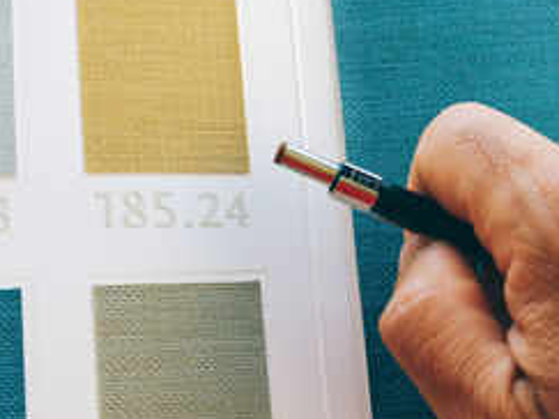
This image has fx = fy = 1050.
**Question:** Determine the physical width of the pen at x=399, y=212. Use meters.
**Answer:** 0.009 meters

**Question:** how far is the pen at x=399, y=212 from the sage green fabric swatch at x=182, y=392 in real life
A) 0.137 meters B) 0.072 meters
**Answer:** B

